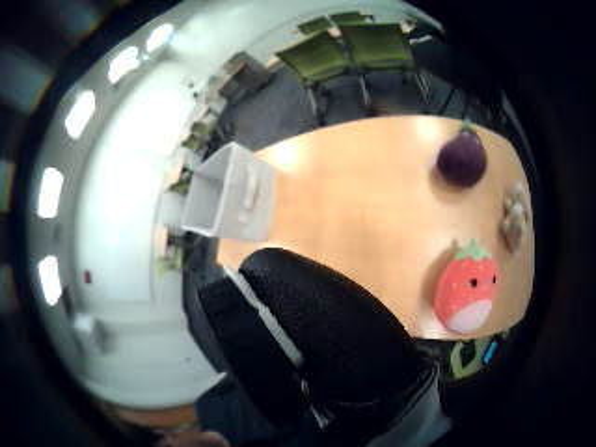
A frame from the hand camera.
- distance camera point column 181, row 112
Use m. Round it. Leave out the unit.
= 2.63
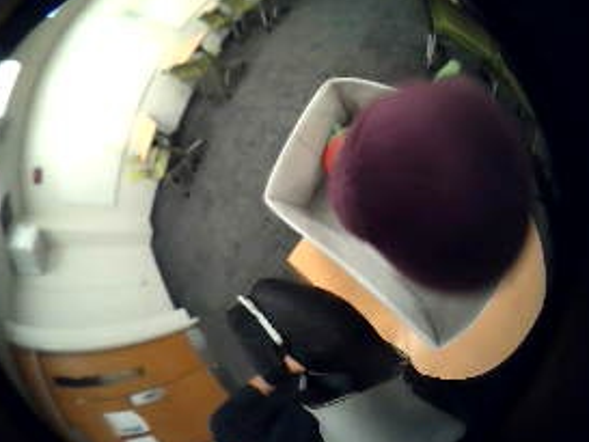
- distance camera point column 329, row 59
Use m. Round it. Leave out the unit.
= 1.09
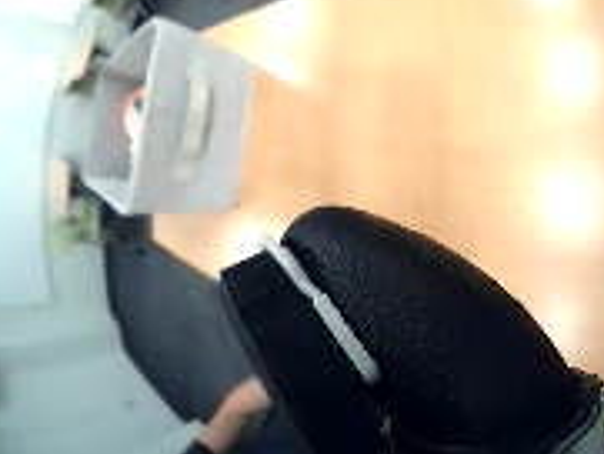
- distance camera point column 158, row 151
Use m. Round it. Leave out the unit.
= 0.25
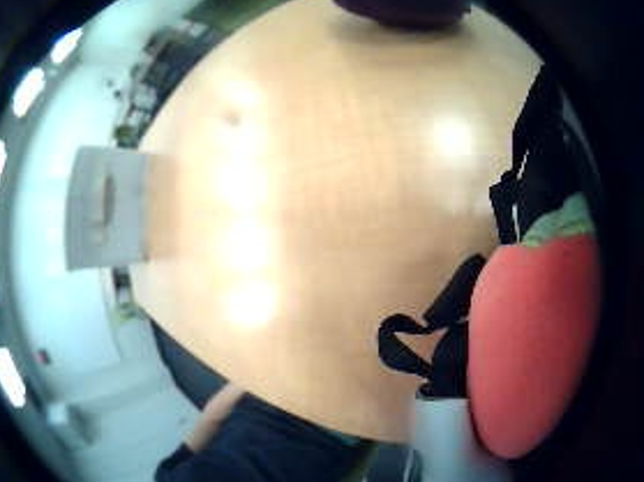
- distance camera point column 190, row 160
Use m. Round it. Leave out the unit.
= 0.16
